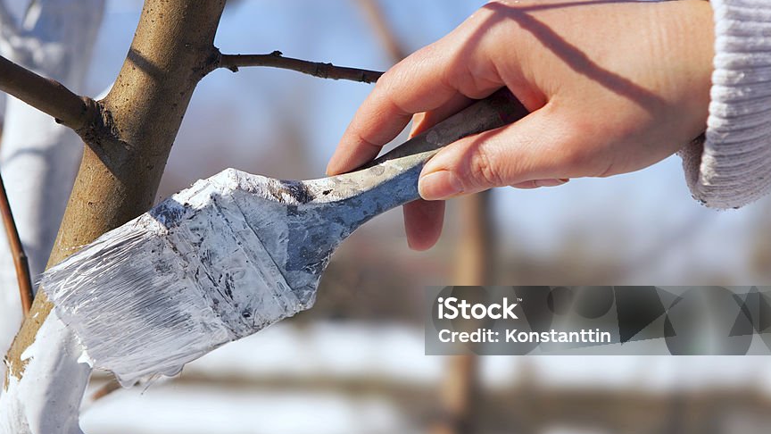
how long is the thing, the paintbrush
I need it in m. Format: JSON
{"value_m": 0.182}

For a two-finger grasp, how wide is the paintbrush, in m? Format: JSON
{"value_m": 0.058}

